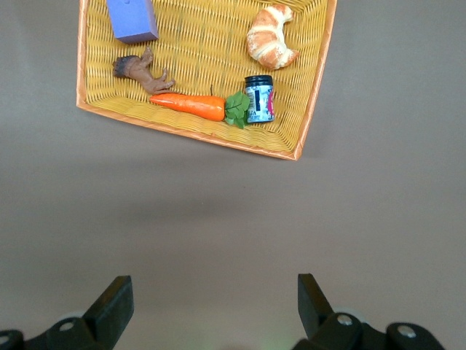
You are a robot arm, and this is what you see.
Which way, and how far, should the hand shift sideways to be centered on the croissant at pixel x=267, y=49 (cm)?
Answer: 6.7 centimeters to the right.
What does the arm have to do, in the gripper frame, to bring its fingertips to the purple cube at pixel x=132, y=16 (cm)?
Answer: 14.7 centimeters to the left; 27.6 centimeters up; 31.0 centimeters forward.
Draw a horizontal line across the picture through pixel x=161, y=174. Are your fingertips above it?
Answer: Nope.
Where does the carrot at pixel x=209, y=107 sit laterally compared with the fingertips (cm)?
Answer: 3.1 centimeters to the left.
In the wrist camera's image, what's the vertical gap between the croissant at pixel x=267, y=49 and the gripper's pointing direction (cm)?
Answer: 23.0 centimeters up.
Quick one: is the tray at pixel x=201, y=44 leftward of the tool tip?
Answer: Yep.
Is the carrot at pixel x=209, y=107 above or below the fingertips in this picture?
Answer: Above.
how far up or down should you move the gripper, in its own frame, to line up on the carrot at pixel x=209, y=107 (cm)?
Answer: 14.1 centimeters up.
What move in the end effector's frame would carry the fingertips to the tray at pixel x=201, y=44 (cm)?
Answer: 4.5 centimeters to the left; 25.4 centimeters up; 36.8 centimeters forward.
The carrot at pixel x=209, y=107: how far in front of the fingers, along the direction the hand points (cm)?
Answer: 34.9 centimeters.
